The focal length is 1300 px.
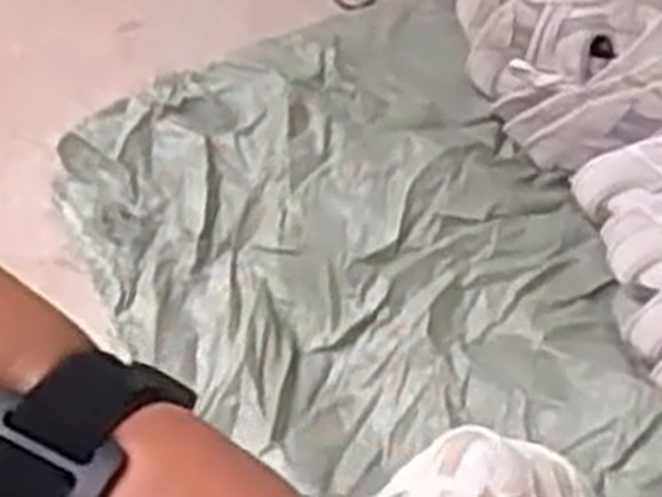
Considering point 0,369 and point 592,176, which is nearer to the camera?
point 0,369

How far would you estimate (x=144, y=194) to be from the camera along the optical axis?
114.4cm

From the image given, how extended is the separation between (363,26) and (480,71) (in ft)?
0.509

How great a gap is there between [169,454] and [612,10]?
0.801 m

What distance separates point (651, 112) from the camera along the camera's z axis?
102.5 cm

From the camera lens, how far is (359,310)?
1.020 meters

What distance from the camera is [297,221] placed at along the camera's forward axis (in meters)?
1.076

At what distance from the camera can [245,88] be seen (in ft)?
3.853

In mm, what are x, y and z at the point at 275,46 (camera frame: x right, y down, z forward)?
(-51, -189, 1231)

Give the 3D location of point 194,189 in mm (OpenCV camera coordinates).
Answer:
(-116, -51, 1136)

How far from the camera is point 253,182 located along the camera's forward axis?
3.704 ft

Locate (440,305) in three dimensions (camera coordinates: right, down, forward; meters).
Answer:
(0.084, 0.044, 1.002)

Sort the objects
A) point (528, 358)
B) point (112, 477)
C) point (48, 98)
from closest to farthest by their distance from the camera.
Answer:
point (112, 477) → point (528, 358) → point (48, 98)

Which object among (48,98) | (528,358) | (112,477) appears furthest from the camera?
(48,98)

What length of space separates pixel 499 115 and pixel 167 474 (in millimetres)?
887

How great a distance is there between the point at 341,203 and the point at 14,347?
0.766m

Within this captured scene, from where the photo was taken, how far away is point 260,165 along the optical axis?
1136 millimetres

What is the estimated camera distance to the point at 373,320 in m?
1.012

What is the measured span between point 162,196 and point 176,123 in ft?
0.224

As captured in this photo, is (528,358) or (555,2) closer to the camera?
(528,358)

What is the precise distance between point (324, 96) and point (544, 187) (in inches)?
8.47

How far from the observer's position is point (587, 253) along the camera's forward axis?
1.027m

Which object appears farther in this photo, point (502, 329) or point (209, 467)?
point (502, 329)
